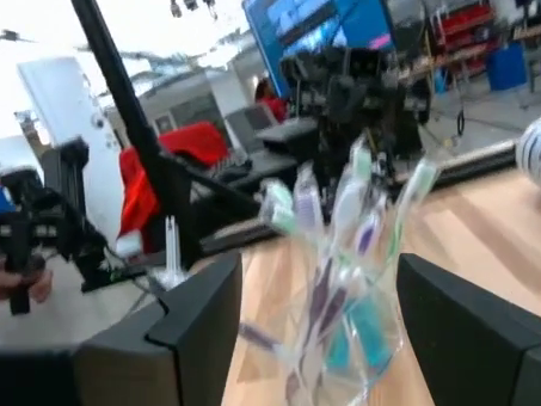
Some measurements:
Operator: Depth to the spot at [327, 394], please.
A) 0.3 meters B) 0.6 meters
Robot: A
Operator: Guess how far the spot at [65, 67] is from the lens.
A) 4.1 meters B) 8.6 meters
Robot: A
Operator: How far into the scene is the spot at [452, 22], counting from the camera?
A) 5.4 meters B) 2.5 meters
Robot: A
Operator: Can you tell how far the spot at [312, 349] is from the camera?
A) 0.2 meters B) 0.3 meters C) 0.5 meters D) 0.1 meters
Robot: B
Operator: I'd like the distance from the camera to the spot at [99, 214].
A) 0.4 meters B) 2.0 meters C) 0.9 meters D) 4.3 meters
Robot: D
